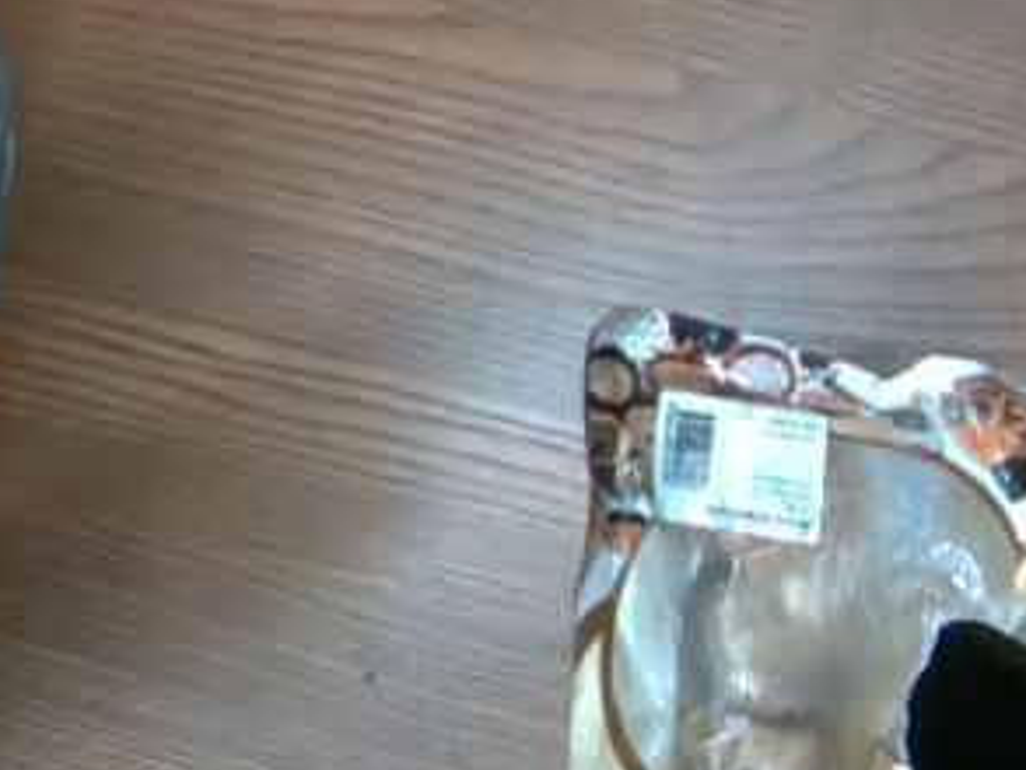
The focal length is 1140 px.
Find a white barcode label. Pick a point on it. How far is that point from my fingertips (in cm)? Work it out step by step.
Where the fingertips would meet: at (354, 673), depth ≈ 9.5 cm
White barcode label: at (737, 446), depth ≈ 34.0 cm
Ahead = object depth - fingertip depth = 34.0 - 9.5 = 24.5 cm
Right of the fingertips ≈ 11.2 cm
Down from the fingertips ≈ 1.9 cm
Straight-line distance = sqrt(ahead^2 + right^2 + down^2) = sqrt(24.5^2 + 11.2^2 + 1.9^2) = 27.0 cm
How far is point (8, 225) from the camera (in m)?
0.376
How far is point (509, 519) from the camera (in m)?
0.371
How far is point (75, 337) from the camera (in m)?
0.374
